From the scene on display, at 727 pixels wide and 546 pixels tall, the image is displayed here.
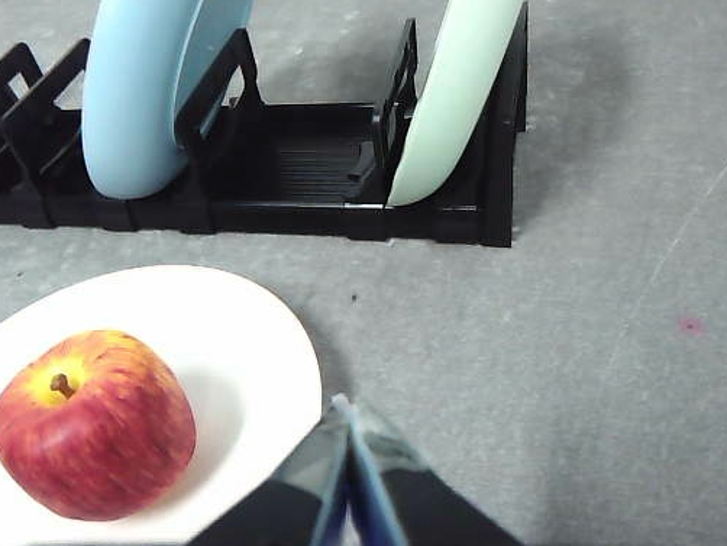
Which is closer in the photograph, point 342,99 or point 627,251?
point 627,251

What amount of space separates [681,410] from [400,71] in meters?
0.227

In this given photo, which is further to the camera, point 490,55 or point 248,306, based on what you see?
point 248,306

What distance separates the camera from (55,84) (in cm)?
42.2

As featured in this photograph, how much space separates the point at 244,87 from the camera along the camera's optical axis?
0.436 m

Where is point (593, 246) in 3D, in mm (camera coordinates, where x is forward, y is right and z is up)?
(341, 118, 13)

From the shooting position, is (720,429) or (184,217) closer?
(720,429)

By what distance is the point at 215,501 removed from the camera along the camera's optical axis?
275 mm

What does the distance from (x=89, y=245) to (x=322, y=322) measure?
17.5 cm

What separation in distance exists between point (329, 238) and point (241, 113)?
0.400 ft

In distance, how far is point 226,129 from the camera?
431mm

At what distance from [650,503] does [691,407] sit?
0.048m

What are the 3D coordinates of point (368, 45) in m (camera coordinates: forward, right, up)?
(0.535, 0.004, 0.184)

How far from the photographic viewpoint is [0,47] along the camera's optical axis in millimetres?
659

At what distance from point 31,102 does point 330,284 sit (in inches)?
8.70

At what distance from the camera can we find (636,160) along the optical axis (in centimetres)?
38.2

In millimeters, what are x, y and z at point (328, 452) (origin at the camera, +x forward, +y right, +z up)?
(104, -6, -29)

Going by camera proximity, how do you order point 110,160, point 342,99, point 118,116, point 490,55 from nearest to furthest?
point 490,55, point 118,116, point 110,160, point 342,99

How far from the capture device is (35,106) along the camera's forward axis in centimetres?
40.5

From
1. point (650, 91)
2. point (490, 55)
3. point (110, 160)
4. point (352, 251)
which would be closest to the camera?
point (490, 55)

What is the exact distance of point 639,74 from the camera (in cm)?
44.0

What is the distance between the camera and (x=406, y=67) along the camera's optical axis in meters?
0.394

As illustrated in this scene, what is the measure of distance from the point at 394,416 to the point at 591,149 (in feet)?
0.691
